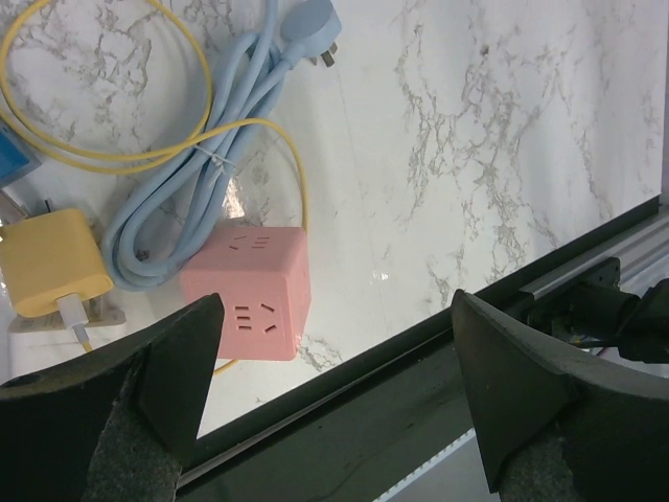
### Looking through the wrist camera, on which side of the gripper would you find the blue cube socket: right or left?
left

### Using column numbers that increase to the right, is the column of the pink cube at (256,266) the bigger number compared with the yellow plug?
yes

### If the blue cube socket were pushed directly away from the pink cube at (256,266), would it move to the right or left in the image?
left

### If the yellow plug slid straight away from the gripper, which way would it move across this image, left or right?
left

